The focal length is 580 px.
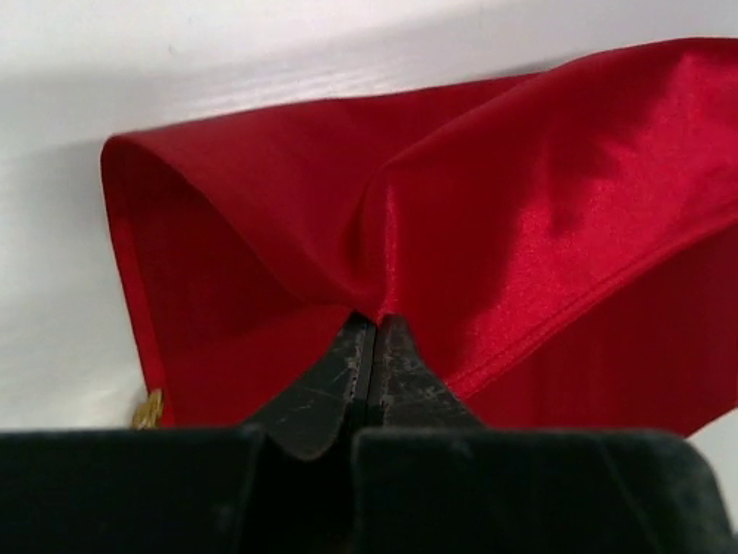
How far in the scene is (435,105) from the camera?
0.928 ft

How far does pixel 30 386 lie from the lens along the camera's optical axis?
0.757ft

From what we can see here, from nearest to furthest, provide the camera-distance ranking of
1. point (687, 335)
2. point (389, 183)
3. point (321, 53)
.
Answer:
1. point (389, 183)
2. point (321, 53)
3. point (687, 335)

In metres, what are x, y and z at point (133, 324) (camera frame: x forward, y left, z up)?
(0.245, 0.097, -0.020)

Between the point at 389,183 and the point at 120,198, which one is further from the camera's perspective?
the point at 120,198

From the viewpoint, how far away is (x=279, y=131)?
9.56 inches

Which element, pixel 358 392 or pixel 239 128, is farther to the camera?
pixel 239 128

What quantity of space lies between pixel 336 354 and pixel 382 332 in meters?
0.017

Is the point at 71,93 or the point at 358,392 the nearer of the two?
the point at 358,392

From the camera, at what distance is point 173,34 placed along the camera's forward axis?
9.13 inches

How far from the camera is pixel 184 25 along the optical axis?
23.3 centimetres

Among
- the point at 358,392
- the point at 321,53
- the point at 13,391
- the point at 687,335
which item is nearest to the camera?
the point at 358,392

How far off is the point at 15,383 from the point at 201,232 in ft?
0.295

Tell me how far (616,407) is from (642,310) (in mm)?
73

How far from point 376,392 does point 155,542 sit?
0.205 feet

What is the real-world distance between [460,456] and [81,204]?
23.0 centimetres

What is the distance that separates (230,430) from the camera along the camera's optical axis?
1.46 inches

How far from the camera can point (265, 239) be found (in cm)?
18.4

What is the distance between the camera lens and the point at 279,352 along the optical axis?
26.8cm

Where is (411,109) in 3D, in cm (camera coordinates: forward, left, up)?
(27.6, -2.1, 8.1)

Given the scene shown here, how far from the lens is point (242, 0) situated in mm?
242

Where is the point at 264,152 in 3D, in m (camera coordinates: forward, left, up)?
(0.229, 0.041, 0.049)

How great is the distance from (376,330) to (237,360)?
0.494 feet
